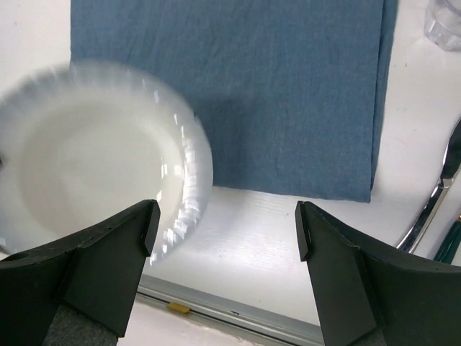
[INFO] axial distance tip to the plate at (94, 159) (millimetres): 106
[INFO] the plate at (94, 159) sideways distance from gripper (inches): 5.4 to the left
